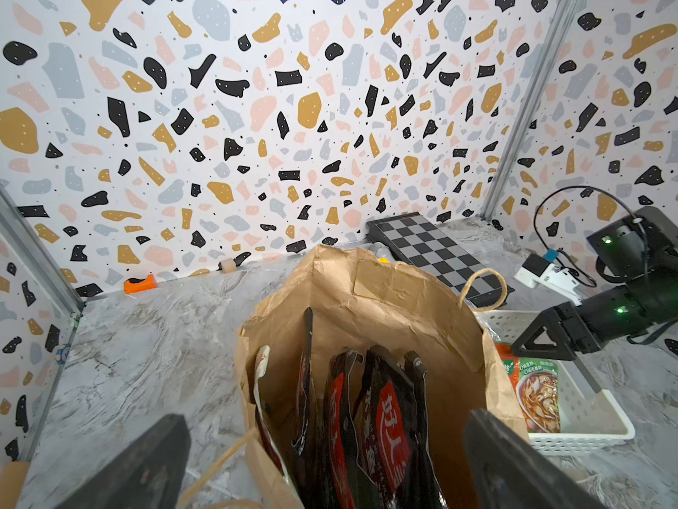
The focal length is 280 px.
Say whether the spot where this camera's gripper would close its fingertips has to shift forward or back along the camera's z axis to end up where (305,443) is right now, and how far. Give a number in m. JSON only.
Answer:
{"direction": "forward", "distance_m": 0.139}

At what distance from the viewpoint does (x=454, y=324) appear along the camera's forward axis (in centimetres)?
26.3

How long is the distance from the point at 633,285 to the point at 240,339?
0.46 m

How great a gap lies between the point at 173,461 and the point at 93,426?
0.51 metres

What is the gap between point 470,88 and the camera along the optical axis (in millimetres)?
739

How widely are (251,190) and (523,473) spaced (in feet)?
2.16

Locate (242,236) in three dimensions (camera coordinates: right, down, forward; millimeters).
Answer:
(-241, -40, 701)

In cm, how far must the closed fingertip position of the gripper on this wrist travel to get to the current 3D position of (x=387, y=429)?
19.1

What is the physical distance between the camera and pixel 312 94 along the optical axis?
0.60 meters

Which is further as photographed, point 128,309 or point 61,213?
point 128,309

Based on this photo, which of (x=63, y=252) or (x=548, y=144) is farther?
(x=548, y=144)

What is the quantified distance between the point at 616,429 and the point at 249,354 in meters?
0.51

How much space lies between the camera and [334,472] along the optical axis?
21.2 centimetres

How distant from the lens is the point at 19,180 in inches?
18.30

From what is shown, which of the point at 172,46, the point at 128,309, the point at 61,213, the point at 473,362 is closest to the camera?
the point at 473,362

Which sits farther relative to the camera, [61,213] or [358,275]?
[61,213]

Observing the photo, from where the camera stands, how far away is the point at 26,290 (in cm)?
49.6

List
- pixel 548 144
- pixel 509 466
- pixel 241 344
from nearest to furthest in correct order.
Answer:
pixel 509 466, pixel 241 344, pixel 548 144

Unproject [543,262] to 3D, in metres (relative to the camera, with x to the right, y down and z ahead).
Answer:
(0.313, 0.012, 0.450)

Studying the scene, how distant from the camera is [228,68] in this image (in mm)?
515

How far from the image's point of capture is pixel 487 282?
0.66 m

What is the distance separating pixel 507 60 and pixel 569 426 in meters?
0.76

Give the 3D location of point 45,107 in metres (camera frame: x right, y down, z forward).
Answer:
(-0.460, -0.215, 0.435)

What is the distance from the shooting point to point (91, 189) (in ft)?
1.69

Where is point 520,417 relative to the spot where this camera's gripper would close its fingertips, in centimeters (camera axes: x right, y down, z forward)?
(12.7, 4.9, 10.1)

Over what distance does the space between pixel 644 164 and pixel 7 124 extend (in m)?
1.18

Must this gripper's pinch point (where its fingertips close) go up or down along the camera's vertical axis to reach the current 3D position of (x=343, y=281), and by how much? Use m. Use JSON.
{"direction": "up", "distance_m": 0.025}
